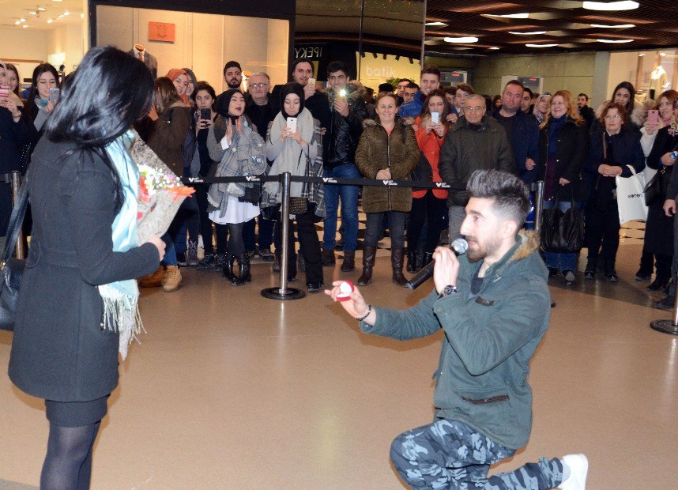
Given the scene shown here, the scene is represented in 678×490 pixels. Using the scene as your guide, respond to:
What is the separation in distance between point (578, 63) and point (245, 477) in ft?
89.4

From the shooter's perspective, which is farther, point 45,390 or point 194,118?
point 194,118

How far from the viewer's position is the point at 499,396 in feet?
9.13

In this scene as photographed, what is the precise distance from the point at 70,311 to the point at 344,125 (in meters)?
5.82

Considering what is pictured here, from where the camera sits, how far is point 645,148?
8493 millimetres

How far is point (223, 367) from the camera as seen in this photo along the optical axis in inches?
197

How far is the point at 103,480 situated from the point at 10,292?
4.25 ft

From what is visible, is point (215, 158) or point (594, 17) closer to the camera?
point (215, 158)

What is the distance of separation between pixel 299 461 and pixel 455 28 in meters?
19.5

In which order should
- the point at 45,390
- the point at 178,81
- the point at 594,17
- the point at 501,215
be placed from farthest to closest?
1. the point at 594,17
2. the point at 178,81
3. the point at 501,215
4. the point at 45,390

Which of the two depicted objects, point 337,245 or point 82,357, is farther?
point 337,245

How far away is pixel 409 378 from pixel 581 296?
3138mm

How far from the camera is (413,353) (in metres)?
5.44

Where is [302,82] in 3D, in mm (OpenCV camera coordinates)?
(-361, -1592, 7954)

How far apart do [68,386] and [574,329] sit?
4735mm

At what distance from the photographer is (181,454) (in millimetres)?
3728

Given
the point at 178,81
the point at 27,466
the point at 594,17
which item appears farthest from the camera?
the point at 594,17

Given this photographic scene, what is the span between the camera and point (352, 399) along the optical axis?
4552 millimetres

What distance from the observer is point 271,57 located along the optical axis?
1149 centimetres

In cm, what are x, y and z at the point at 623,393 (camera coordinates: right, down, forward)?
(171, 89, 489)

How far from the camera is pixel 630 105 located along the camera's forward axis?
8.77 m

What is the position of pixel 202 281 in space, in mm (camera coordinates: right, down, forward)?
(-1249, 337, 7378)

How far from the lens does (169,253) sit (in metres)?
6.95
